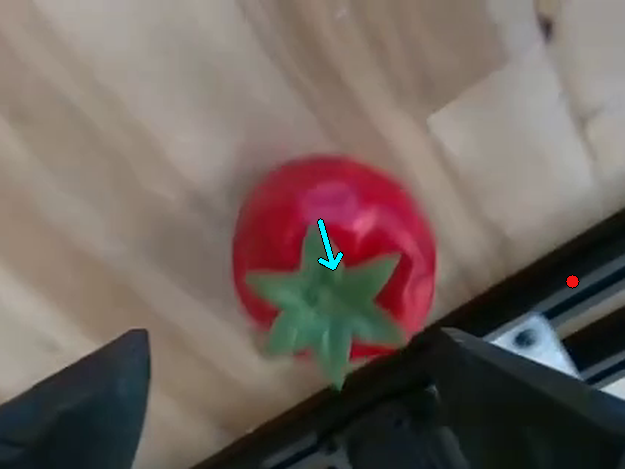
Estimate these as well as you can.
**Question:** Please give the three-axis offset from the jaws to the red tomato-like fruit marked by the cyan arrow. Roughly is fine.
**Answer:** right 1 cm, up 1 cm, forward 3 cm

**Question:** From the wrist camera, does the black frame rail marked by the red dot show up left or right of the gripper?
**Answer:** right

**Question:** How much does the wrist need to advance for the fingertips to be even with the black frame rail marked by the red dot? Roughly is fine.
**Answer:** ~9 cm

